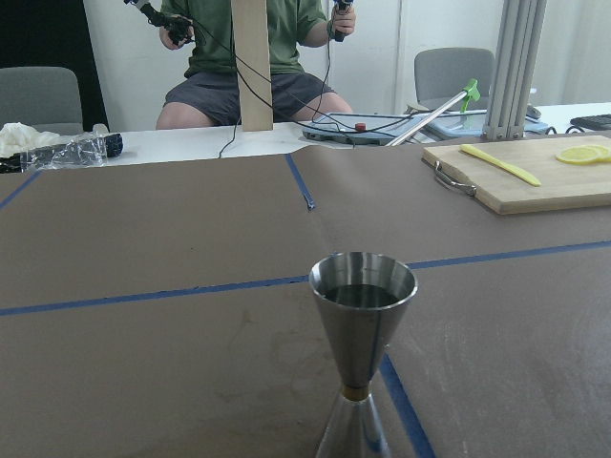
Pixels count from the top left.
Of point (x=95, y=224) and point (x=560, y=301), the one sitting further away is point (x=95, y=224).
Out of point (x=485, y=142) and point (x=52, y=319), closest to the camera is point (x=52, y=319).
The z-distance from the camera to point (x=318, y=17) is 167.8 centimeters.
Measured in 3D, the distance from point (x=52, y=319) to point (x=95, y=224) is 18.8 centimeters.
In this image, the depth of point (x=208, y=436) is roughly 26.2 centimeters.
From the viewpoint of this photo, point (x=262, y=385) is 29.7 centimeters away.
